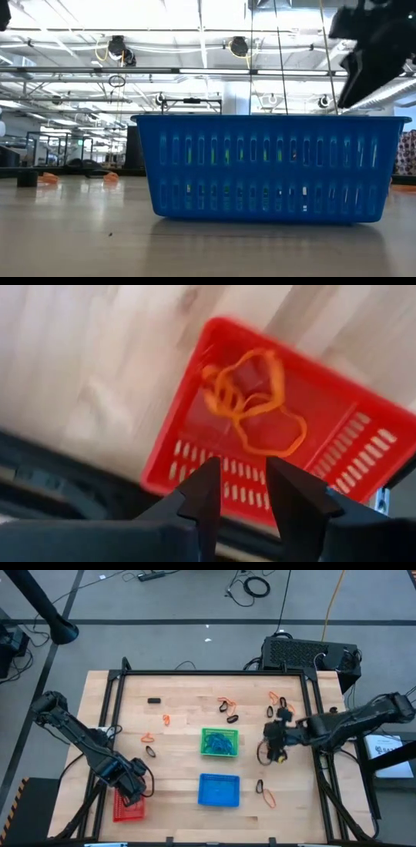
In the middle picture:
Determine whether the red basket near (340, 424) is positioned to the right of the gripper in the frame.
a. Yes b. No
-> a
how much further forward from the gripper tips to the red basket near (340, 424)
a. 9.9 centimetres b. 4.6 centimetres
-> a
